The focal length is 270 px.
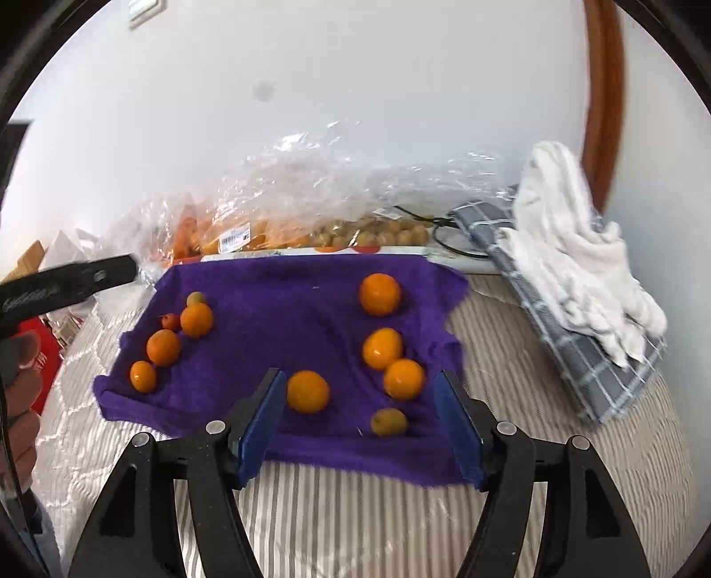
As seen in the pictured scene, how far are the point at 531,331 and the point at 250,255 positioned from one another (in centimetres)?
34.2

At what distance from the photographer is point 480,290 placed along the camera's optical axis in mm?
307

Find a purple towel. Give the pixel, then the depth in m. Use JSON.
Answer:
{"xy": [289, 311], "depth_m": 0.288}

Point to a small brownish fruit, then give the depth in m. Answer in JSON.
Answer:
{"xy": [389, 421], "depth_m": 0.178}

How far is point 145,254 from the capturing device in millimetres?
332

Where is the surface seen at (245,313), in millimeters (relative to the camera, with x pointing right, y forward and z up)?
(-128, 288, -12)

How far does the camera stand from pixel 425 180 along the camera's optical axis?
29.6 cm

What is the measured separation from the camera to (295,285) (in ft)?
1.024

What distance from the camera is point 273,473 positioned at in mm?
173

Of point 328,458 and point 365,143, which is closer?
point 328,458

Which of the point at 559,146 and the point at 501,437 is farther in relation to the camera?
the point at 559,146

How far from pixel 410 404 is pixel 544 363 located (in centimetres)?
14.9

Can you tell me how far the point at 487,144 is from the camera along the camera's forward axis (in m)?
0.358

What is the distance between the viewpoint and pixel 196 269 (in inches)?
12.21

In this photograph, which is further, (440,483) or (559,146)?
(559,146)

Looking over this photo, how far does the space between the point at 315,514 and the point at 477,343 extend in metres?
0.211

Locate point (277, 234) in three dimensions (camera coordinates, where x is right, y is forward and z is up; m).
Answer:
(-0.113, 0.356, 0.093)

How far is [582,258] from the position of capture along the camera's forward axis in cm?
20.0

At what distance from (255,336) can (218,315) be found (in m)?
0.064

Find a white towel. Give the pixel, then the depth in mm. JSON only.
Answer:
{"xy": [573, 249], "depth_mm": 207}

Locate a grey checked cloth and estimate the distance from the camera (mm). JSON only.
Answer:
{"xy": [578, 356], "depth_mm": 189}
